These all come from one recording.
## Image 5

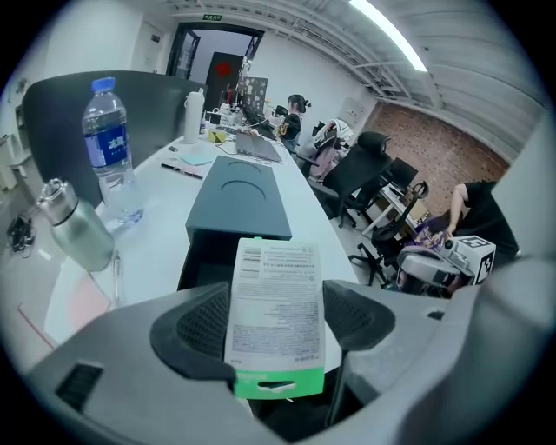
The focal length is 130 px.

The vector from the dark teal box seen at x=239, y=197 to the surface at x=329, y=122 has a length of 156.9cm.
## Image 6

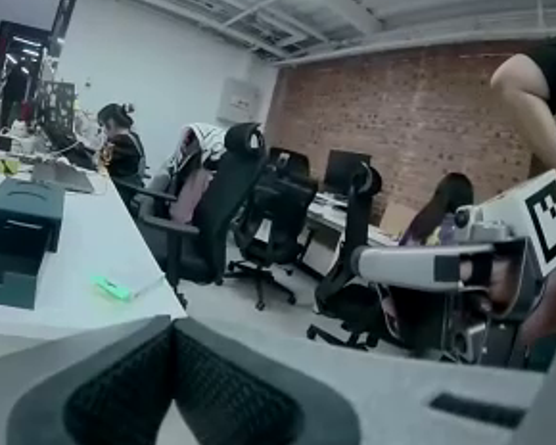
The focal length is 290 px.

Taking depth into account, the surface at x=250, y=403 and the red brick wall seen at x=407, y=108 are 338.8cm apart.
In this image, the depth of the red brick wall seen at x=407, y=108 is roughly 293.7cm.
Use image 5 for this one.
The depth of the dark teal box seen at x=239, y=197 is 21.4cm.
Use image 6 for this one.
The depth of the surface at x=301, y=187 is 210.2cm.
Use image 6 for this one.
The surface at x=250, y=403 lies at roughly 7.3cm from the camera.
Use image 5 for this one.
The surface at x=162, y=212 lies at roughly 21.2cm from the camera.
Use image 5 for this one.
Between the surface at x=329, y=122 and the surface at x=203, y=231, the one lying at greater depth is the surface at x=329, y=122.
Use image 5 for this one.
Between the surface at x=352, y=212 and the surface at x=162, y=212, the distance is 276.8cm.
